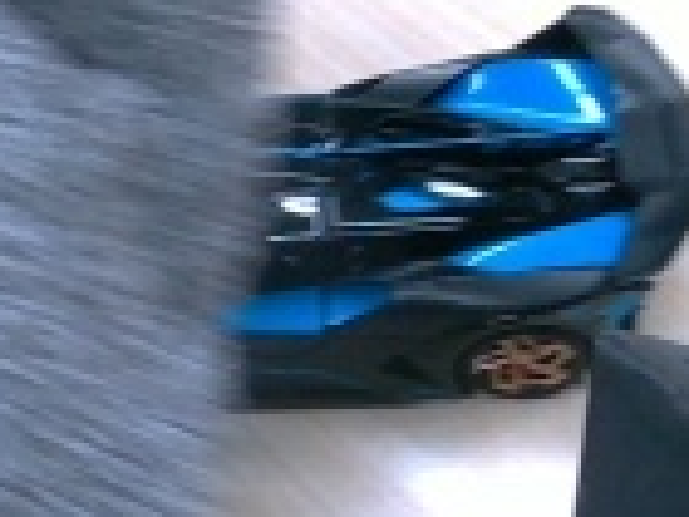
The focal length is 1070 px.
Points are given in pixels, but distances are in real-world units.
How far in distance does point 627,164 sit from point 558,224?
1.5 cm

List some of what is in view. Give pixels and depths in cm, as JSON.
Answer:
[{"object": "sock", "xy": [7, 199], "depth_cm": 14.5}]

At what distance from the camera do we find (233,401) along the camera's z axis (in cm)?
20.1

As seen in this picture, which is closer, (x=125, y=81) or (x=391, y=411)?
(x=125, y=81)

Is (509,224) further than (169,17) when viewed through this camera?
Yes

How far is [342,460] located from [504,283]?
4.4 centimetres

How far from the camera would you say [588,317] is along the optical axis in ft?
0.61

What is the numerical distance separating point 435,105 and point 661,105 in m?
0.04

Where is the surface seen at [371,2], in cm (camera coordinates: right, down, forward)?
(0.6, -6.4, 28.0)

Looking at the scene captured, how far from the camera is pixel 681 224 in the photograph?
187mm

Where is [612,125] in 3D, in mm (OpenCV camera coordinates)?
(46, -23, 198)

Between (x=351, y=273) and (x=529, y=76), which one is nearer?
(x=351, y=273)

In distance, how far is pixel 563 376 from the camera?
19.5 cm

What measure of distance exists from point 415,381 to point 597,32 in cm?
7.3

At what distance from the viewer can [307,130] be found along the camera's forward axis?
0.20m

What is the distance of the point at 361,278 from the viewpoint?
0.19m

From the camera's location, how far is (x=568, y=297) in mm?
185

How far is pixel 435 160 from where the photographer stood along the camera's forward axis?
19.7cm
